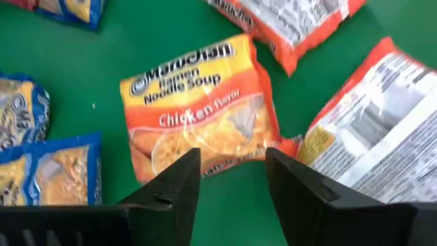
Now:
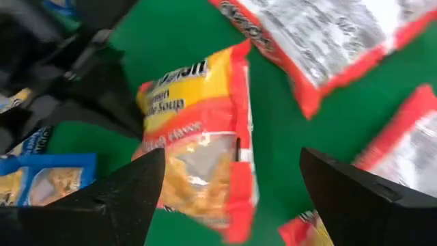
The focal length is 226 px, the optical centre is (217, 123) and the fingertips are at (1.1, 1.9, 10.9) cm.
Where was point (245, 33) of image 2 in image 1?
[229, 16]
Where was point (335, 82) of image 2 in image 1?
[307, 43]
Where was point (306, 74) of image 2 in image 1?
[283, 38]
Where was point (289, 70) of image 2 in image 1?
[269, 36]
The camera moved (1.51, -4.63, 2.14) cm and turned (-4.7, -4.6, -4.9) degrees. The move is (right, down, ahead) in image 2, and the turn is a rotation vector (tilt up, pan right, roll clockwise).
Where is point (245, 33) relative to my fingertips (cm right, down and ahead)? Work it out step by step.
Match in image 1: (229, 16)
Lens distortion: small
Corrected for the turn = (229, 16) rotated by (4.7, 4.6, 4.9) degrees = (259, -6)
Parallax in y = -6 - 33 = -39 px
Pixels from centre = -6 - 123 = -129 px
Depth = (focal length * move down - pixels from centre * move ahead) / parallax = (226 * (-4.63) - (-129) * 2.14) / (-39) = (-1046.38 - (-276.06)) / (-39) = -770.32 / (-39) = 19.8 cm
Right of the camera = (x - centre x) * depth / focal length = (245 - 217) * 19.8 / 226 = 2.5 cm
Down from the camera = (y - centre y) * depth / focal length = (33 - 123) * 19.8 / 226 = -7.9 cm
From the fingertips = (right, down, depth) - fingertips = (2.5, -7.9, 19.8) - (1.1, 1.9, 10.9) = (1.4, -9.8, 8.9) cm
Is that point where the fingertips would close? no
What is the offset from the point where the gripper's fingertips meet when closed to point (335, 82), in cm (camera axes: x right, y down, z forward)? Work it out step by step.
Match in image 1: (307, 43)
Lens distortion: small
Corrected for the turn = (307, 43) rotated by (4.7, 4.6, 4.9) degrees = (340, 27)
Parallax in y = 27 - 82 = -55 px
Pixels from centre = 27 - 123 = -96 px
Depth = (focal length * move down - pixels from centre * move ahead) / parallax = (226 * (-4.63) - (-96) * 2.14) / (-55) = (-1046.38 - (-205.44)) / (-55) = -840.94 / (-55) = 15.3 cm
Right of the camera = (x - centre x) * depth / focal length = (335 - 217) * 15.3 / 226 = 8.0 cm
Down from the camera = (y - centre y) * depth / focal length = (82 - 123) * 15.3 / 226 = -2.8 cm
From the fingertips = (right, down, depth) - fingertips = (8.0, -2.8, 15.3) - (1.1, 1.9, 10.9) = (6.9, -4.7, 4.4) cm
Is that point where the fingertips would close? no
